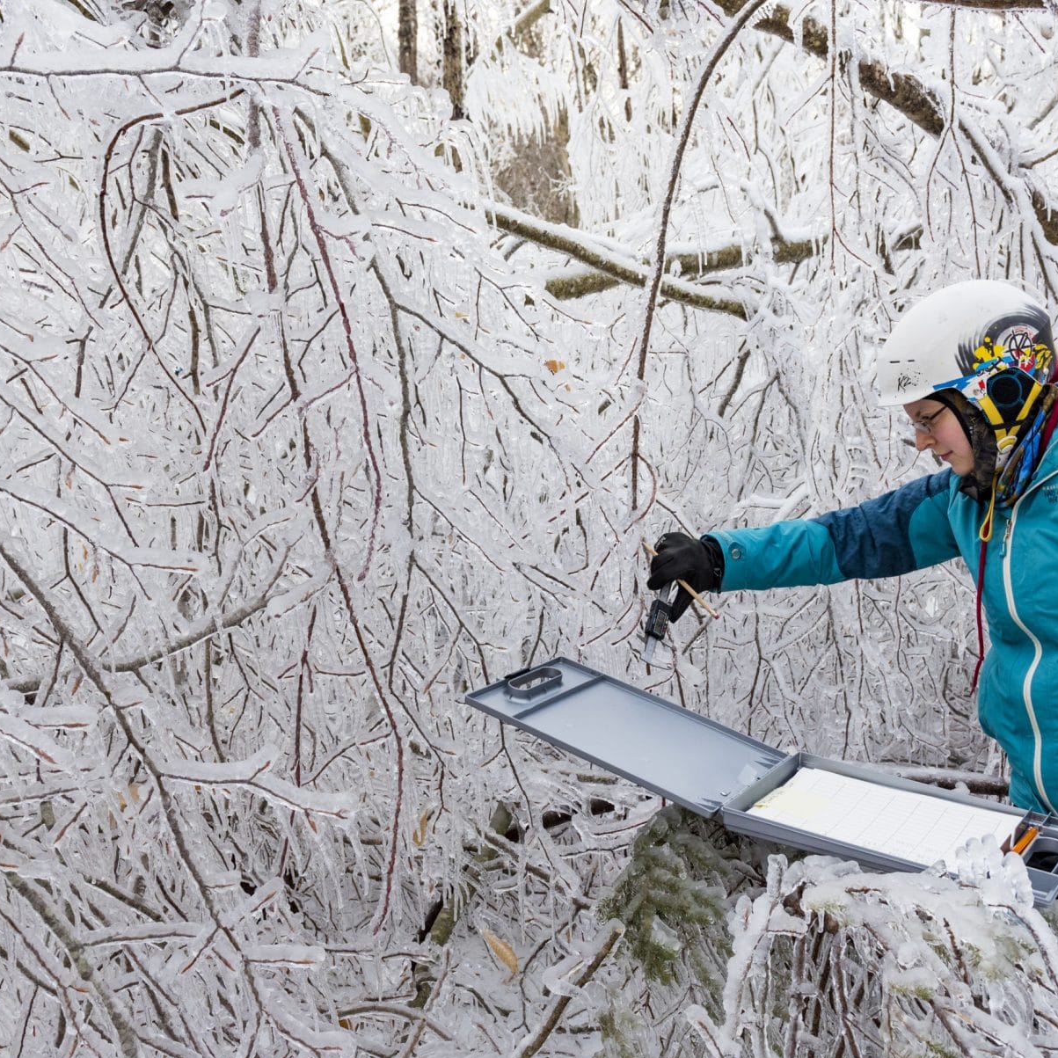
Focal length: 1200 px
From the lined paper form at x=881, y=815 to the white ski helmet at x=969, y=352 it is 0.61m.
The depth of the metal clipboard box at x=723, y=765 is 1.43m.
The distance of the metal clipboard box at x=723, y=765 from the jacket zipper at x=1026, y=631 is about 0.45m.
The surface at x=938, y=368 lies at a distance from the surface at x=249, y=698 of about 1.13m.
